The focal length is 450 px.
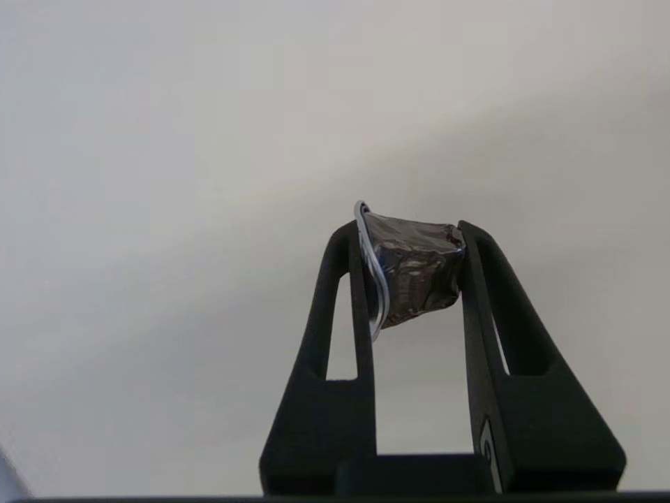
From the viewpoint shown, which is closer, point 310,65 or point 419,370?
point 310,65

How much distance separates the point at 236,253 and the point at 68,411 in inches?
6.33

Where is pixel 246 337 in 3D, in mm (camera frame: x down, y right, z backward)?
(47, -48, -251)

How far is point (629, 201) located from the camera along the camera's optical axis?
0.187 metres

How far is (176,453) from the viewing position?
283 mm

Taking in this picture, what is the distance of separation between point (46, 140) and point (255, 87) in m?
0.120

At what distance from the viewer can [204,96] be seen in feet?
0.733

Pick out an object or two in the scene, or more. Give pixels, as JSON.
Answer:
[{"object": "coffee capsule", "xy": [412, 272]}]

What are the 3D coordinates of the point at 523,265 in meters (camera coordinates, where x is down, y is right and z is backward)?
(0.007, 0.089, -0.205)

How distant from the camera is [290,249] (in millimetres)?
232

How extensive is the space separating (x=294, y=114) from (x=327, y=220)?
5.2 centimetres

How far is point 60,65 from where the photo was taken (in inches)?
9.36

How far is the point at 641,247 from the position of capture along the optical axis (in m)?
0.190

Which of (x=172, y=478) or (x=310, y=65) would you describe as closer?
(x=310, y=65)

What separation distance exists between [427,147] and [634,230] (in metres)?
0.101

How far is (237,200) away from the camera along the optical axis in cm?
23.2

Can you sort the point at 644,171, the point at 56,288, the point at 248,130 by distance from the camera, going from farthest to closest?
the point at 56,288 > the point at 248,130 > the point at 644,171

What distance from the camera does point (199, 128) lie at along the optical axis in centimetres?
22.8
